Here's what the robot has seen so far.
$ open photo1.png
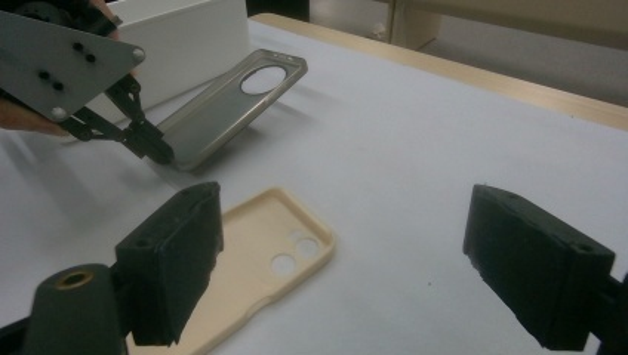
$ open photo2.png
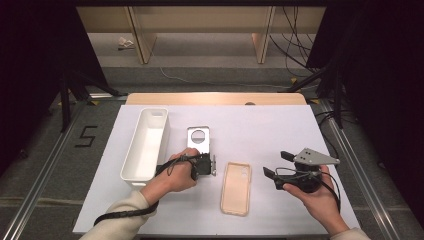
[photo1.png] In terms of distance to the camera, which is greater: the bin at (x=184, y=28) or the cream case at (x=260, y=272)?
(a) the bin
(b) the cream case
a
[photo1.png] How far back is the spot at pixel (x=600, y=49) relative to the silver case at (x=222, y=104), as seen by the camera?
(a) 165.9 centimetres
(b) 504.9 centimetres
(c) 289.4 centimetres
a
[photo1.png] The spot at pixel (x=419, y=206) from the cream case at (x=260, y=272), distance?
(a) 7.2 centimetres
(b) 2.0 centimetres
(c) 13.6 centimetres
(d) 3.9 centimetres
c
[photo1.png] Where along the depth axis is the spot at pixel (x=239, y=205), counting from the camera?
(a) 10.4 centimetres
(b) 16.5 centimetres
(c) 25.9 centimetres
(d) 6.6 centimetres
c
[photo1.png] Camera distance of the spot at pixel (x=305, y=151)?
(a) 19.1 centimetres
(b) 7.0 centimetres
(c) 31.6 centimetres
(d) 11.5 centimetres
c
